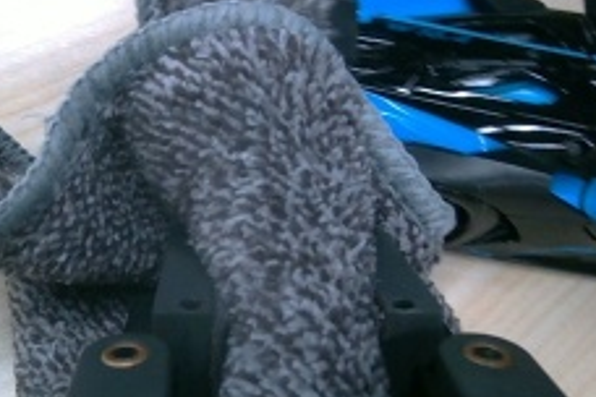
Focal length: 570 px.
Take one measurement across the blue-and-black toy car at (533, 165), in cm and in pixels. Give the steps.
True span: about 5.8 cm
Edges: (505, 258), (581, 14)
Apparent span = sqrt((581 - 505)^2 + (258 - 14)^2) = 256 px
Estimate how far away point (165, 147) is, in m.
0.07
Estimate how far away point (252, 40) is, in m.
0.07
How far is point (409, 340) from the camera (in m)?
0.07
